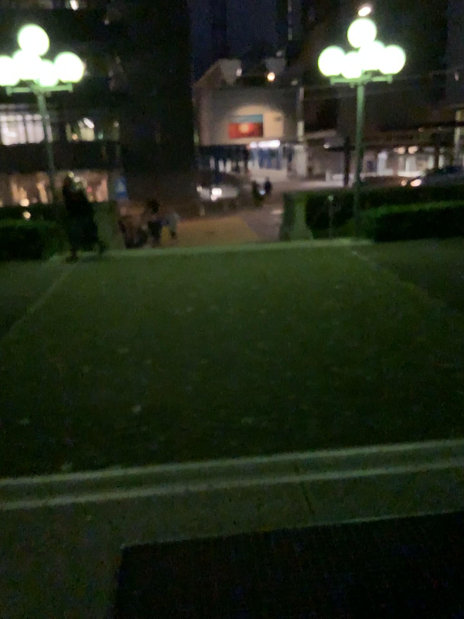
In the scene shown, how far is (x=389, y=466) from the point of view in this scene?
2572 mm

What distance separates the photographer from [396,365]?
4715 mm

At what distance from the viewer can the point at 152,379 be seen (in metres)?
4.65

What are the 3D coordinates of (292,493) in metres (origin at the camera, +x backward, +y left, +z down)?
(-2.38, -0.28, 0.86)

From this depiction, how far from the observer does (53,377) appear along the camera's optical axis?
15.5 feet

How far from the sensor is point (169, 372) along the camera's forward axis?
4785 millimetres

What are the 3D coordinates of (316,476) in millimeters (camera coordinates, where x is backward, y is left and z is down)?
(-2514, -411, 832)

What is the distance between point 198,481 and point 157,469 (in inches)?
10.9

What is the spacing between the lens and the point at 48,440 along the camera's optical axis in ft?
12.1

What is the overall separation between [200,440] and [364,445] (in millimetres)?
1104

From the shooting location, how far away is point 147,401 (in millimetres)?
4254

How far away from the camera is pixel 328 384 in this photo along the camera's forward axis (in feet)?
14.5

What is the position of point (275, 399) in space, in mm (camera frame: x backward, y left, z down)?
(-4203, -357, 771)

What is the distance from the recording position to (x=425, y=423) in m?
3.66
